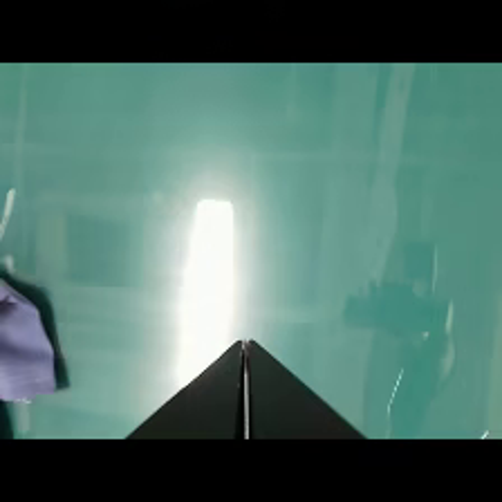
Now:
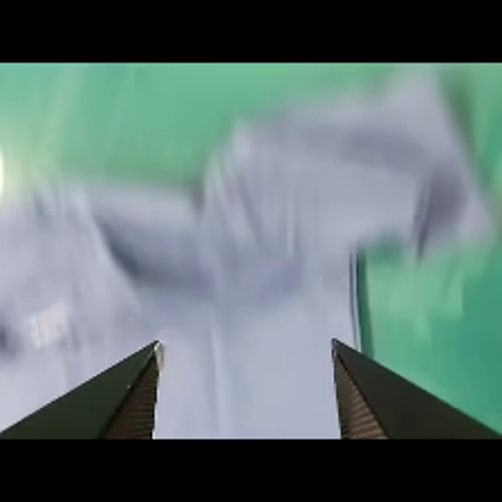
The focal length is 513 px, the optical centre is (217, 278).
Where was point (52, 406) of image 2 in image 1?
on the gripper
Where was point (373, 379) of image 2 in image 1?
on the gripper
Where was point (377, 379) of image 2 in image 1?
on the gripper
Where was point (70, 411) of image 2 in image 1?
on the gripper
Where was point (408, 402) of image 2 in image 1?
on the gripper
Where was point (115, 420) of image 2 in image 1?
on the gripper
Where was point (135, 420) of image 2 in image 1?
on the gripper
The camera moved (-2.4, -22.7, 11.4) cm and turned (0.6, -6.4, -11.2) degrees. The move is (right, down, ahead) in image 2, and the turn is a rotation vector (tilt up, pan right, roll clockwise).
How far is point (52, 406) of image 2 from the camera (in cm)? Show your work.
Match in image 1: it moves with the camera, so can't triangulate
Depth ≈ 11.8 cm
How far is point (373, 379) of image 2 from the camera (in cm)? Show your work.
Match in image 1: it moves with the camera, so can't triangulate
Depth ≈ 14.0 cm
